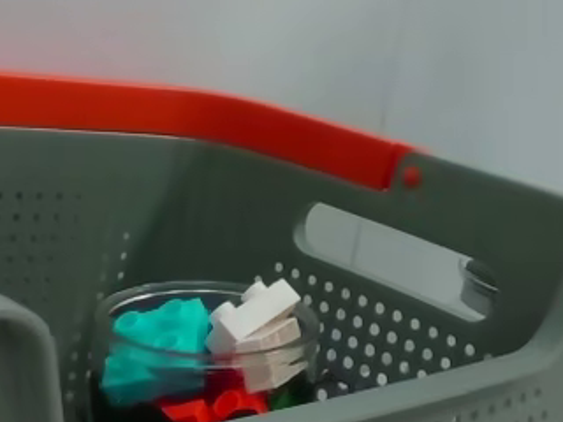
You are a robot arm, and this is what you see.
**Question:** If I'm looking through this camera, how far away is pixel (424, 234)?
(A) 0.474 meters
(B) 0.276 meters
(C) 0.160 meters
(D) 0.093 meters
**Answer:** (A) 0.474 meters

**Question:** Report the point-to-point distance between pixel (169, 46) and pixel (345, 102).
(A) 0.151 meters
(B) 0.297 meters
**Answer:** (A) 0.151 meters

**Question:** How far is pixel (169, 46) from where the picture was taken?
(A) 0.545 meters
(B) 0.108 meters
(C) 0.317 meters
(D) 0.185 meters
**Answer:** (A) 0.545 meters

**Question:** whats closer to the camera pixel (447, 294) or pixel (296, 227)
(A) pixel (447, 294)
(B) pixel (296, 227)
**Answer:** (B) pixel (296, 227)

